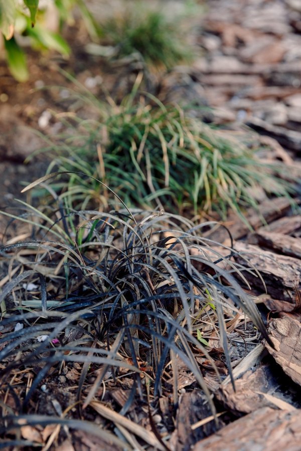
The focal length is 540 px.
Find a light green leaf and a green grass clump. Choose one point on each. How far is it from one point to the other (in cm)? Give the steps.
Light green leaf: pixel (16, 60), depth ~ 65.5 cm
Green grass clump: pixel (163, 159), depth ~ 63.7 cm
Offset in the image plane ~ 21.6 cm
Depth offset = 65.5 - 63.7 = 1.8 cm
Total distance = sqrt(offset in the image plane**2 + depth offset**2) = sqrt(21.6**2 + 1.8**2) = 21.7 cm
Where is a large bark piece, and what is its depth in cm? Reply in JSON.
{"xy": [254, 391], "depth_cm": 44.9}
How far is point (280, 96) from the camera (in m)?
0.844
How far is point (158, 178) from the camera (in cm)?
67.0
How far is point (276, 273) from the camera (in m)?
0.525
